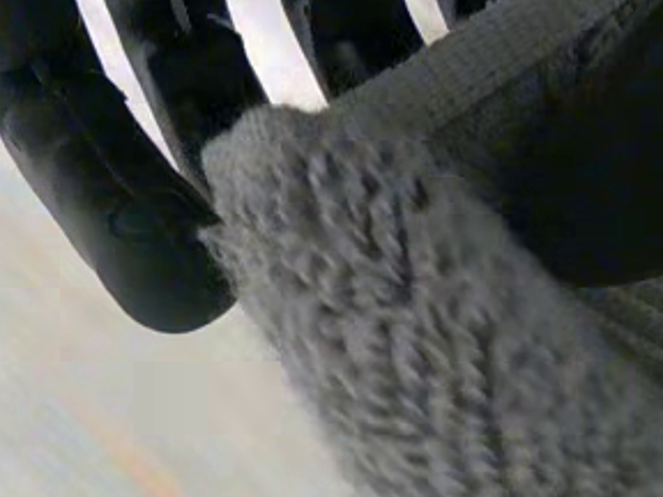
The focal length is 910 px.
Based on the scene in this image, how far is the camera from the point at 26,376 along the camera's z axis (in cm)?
61.0

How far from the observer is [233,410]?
567 mm

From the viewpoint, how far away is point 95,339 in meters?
0.607

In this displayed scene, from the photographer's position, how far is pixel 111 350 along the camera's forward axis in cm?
60.1

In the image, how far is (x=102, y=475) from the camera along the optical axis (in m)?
0.573

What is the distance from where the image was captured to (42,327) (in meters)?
0.619
